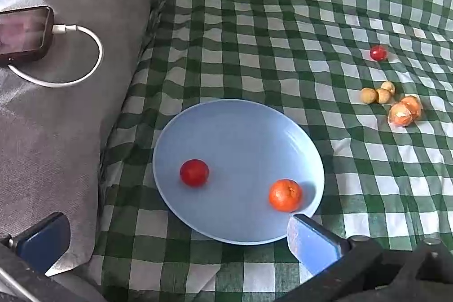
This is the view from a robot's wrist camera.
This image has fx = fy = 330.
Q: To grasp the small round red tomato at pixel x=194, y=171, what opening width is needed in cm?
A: 3.2
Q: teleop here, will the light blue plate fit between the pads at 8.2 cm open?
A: no
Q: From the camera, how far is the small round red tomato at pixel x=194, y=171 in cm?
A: 35.7
